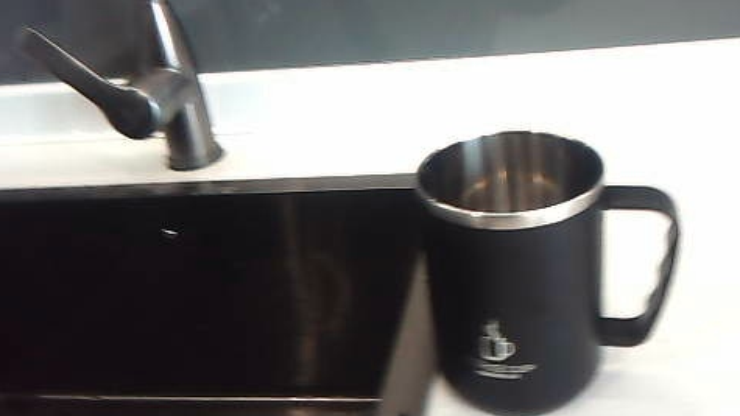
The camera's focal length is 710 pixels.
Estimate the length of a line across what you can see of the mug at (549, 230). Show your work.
Physical size ~ 12.3 cm
Edge pixels: (537, 133), (572, 399)
Apparent size = sqrt((572 - 537)**2 + (399 - 133)**2) = 268 px
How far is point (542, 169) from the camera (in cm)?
33.7
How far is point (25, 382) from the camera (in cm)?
63.5
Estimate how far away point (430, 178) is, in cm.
31.9
